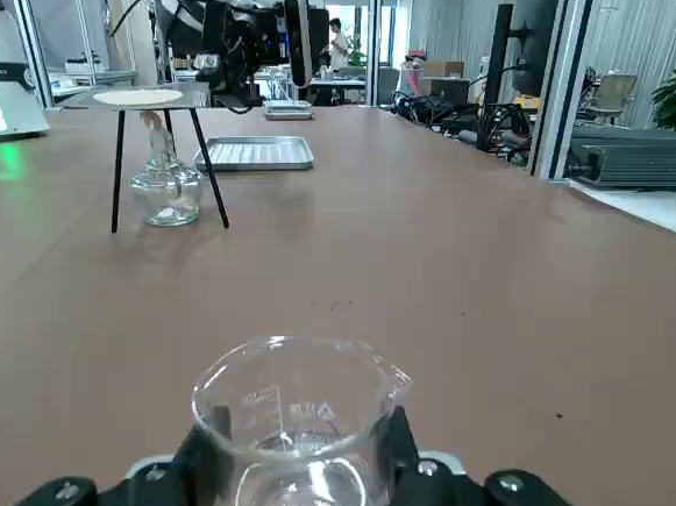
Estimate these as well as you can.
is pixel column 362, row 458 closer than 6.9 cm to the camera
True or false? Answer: false
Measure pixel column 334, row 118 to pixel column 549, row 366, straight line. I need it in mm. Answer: The segment joining pixel column 334, row 118 and pixel column 549, row 366 has a length of 1232 mm.
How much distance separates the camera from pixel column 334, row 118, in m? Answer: Relative to the camera, pixel column 334, row 118 sits at a depth of 1.395 m.
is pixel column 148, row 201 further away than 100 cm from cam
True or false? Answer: false
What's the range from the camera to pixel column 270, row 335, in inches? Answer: Pixel column 270, row 335 has a depth from the camera of 11.5 in.
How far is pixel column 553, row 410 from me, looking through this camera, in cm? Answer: The camera sees pixel column 553, row 410 at a depth of 23.6 cm.
